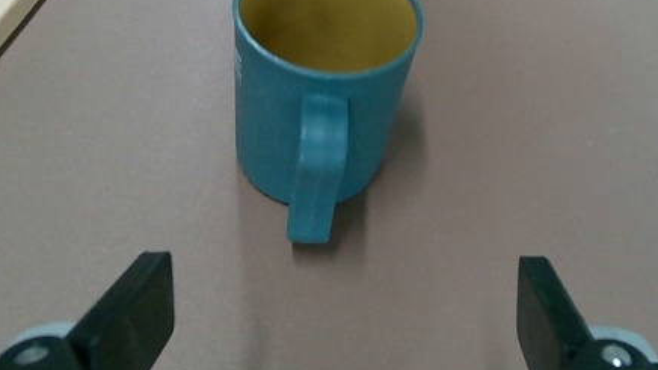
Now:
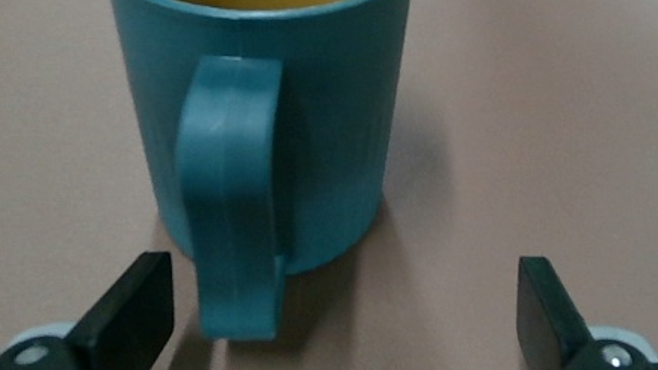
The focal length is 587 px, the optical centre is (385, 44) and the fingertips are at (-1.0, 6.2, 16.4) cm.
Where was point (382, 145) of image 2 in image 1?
[388, 131]
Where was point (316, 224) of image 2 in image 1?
[348, 177]
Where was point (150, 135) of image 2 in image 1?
[253, 127]
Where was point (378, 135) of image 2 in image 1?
[387, 127]
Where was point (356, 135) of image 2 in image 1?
[379, 127]
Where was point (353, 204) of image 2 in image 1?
[369, 164]
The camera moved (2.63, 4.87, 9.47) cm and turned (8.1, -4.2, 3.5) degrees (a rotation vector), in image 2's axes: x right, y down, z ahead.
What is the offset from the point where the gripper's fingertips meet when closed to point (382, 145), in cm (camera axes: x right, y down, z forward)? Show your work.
Match in image 1: (388, 131)
Lens distortion: small
With the camera's turn undone = (388, 131) rotated by (-8.1, 4.2, -3.5) degrees = (440, 217)
Disparity in y = 217 - 145 = 72 px
Pixels from centre = 217 - 44 = 173 px
Depth = (focal length × move down - pixels from centre × move ahead) / disparity = (587 × 4.87 - 173 × 9.47) / 72 = (2858.69 - 1638.31) / 72 = 1220.38 / 72 = 16.9 cm
Right of the camera = (x - centre x) × depth / focal length = (382 - 385) × 16.9 / 587 = -0.1 cm
Down from the camera = (y - centre y) × depth / focal length = (145 - 44) × 16.9 / 587 = 2.9 cm
Offset = (right, down, depth) - fingertips = (-0.1, 2.9, 16.9) - (-1.0, 6.2, 16.4) = (0.9, -3.3, 0.5) cm
Between the fingers? no
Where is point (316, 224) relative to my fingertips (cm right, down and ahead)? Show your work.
Match in image 1: (348, 177)
Lens distortion: small
With the camera's turn undone = (348, 177) rotated by (-8.1, 4.2, -3.5) degrees = (402, 268)
Disparity in x = 402 - 316 = 86 px
Pixels from centre = 402 - 385 = 17 px
Depth = (focal length × move right - pixels from centre × move ahead) / disparity = (587 × 2.63 - 17 × 9.47) / 86 = (1543.81 - 160.99) / 86 = 1382.82 / 86 = 16.1 cm
Right of the camera = (x - centre x) × depth / focal length = (316 - 385) × 16.1 / 587 = -1.9 cm
Down from the camera = (y - centre y) × depth / focal length = (224 - 44) × 16.1 / 587 = 4.9 cm
Offset = (right, down, depth) - fingertips = (-1.9, 4.9, 16.1) - (-1.0, 6.2, 16.4) = (-0.9, -1.3, -0.3) cm
Between the fingers? maybe
